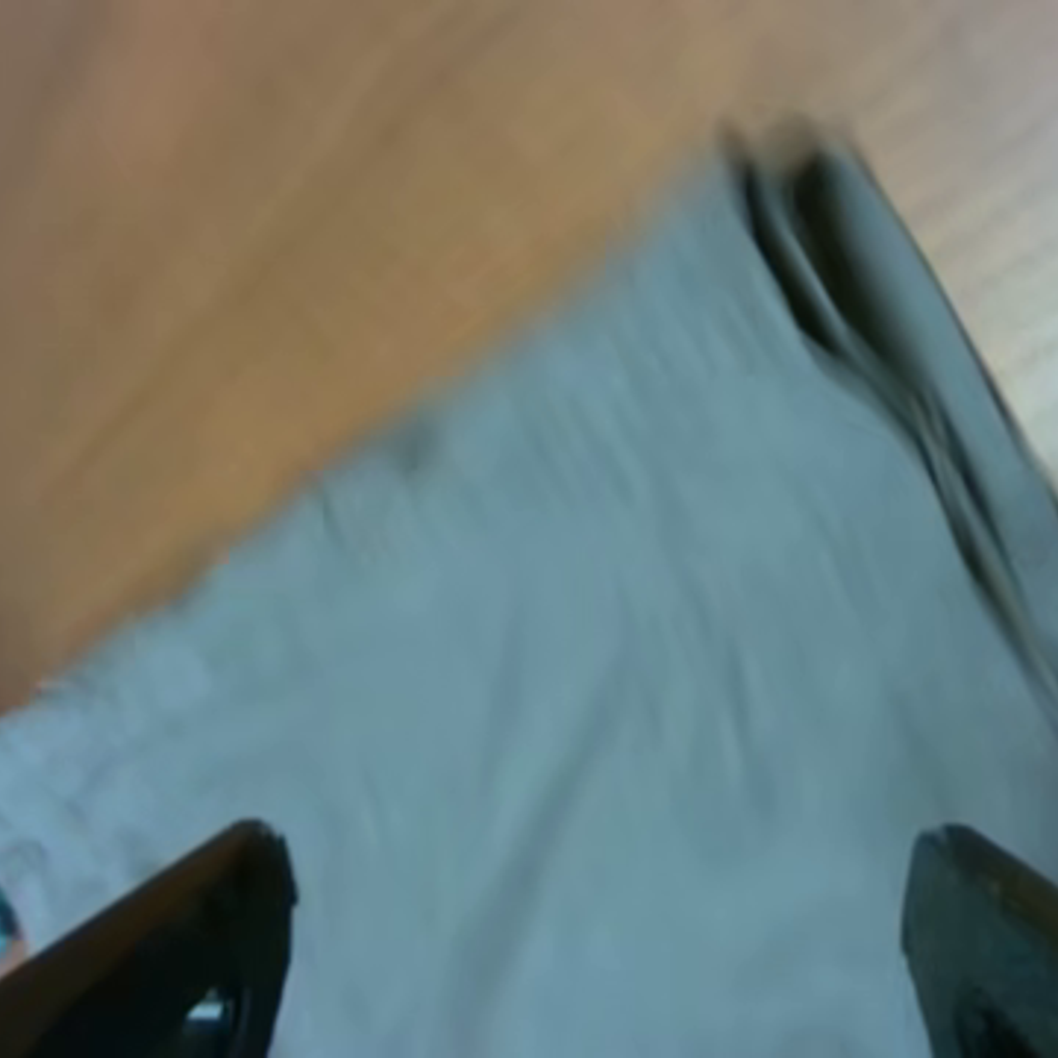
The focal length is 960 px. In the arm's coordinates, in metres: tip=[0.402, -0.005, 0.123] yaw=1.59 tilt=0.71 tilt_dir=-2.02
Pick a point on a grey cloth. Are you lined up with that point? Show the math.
Grey cloth: pixel (674, 633)
Going straight down, the gripper lands at: (992, 629)
Offset right in the image ≈ -0.082 m
Offset up in the image ≈ -0.013 m
Image right, in the arm's axes = (cos(yaw), sin(yaw)) = (cos(1.59), sin(1.59)) = (-0.019, 1.000)
Image up, in the arm's axes = (-sin(yaw), cos(yaw)) = (-1.000, -0.019)
Move = offset right × image right + offset up × image up = -0.082 × (-0.019, 1.000) + (-0.013) × (-1.000, -0.019) = (0.015, -0.082) m
New position = tip + move = (0.402, -0.005) + (0.015, -0.082) = (0.417, -0.087) m
Distance to move = √(0.015² + (-0.082)²) = 0.083 m
Lined up (within 0.02 m)? 0.083 ≥ 0.02, so no
